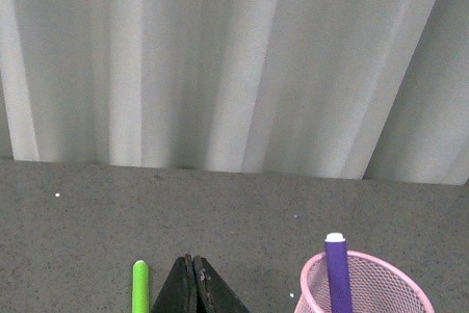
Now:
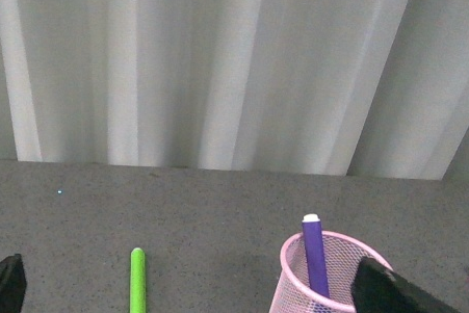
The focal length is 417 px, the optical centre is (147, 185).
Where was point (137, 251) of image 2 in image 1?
[140, 264]
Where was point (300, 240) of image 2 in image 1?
[321, 261]
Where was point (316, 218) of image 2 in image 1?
[340, 237]
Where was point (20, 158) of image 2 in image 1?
[16, 157]
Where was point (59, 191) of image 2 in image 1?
[57, 195]
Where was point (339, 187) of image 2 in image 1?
[356, 193]
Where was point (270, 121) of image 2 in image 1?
[283, 120]
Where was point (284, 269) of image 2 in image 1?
[304, 294]
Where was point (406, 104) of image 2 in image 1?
[429, 104]
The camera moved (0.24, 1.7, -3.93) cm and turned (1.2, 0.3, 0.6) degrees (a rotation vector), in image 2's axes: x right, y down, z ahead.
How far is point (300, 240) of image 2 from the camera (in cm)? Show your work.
Match in image 1: (321, 261)
Lens distortion: small
Without the rotation = (321, 261) rotated by (-1.2, -0.3, -0.6) degrees = (320, 268)
Shift in y = 268 - 240 = 28 px
Pixels from centre = 268 - 185 = 83 px
Depth = (focal length × move down - pixels from centre × move ahead) / shift = (417 × 1.7 - 83 × (-3.93)) / 28 = (708.9 - (-326.19)) / 28 = 1035.09 / 28 = 37.0 cm
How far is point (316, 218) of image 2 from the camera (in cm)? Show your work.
Match in image 1: (340, 237)
Lens distortion: small
Without the rotation = (340, 237) rotated by (-1.2, -0.3, -0.6) degrees = (338, 244)
Shift in y = 244 - 218 = 26 px
Pixels from centre = 244 - 185 = 59 px
Depth = (focal length × move down - pixels from centre × move ahead) / shift = (417 × 1.7 - 59 × (-3.93)) / 26 = (708.9 - (-231.87)) / 26 = 940.77 / 26 = 36.2 cm
